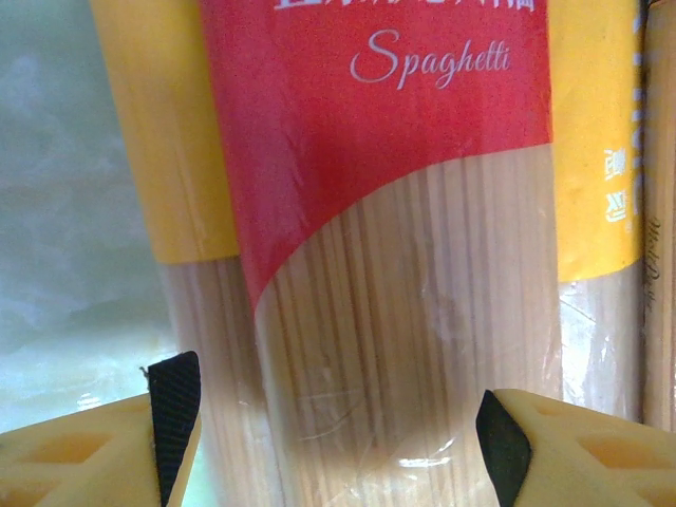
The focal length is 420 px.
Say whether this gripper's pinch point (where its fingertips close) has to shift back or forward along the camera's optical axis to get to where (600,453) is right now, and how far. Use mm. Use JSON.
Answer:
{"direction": "back", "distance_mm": 26}

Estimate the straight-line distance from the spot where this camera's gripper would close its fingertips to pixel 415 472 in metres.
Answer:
0.03

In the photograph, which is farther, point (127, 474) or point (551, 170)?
point (551, 170)

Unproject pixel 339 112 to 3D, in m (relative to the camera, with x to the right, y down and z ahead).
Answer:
(0.000, -0.026, 0.077)

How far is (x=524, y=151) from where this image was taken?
0.309ft

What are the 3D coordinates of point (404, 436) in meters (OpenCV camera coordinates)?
(0.015, 0.043, 0.097)

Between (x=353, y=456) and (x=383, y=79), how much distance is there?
0.271 feet

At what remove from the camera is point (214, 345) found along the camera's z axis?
4.15 inches

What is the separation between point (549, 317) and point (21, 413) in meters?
0.15

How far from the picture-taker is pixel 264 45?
0.241 ft

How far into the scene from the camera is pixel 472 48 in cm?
8.3

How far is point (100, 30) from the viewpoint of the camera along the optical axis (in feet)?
0.31

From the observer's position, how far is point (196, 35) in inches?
3.54

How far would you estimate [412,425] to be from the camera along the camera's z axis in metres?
0.10

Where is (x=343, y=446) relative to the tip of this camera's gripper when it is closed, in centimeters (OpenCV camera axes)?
(0.0, 1.5, 0.1)

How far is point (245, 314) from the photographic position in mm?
99

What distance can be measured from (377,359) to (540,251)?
4.9 cm

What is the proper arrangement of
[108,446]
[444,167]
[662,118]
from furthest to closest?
[662,118] > [444,167] > [108,446]

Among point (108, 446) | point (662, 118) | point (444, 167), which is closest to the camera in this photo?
point (108, 446)

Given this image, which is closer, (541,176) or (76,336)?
(541,176)

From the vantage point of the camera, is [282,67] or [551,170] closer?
[282,67]

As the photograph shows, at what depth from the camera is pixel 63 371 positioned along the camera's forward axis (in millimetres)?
120

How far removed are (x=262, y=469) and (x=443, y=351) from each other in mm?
60

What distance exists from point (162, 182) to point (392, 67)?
57mm

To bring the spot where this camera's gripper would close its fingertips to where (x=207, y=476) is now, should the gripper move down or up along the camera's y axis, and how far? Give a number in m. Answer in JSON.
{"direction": "down", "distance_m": 0.044}

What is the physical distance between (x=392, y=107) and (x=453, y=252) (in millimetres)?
33

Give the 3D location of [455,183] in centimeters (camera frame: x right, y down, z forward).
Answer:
(2.5, -1.5, 8.7)
